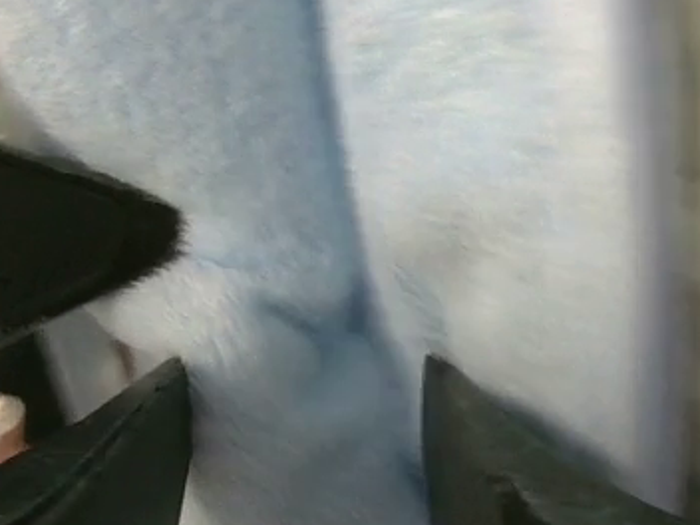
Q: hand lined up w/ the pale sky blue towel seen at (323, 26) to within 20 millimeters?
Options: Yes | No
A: No
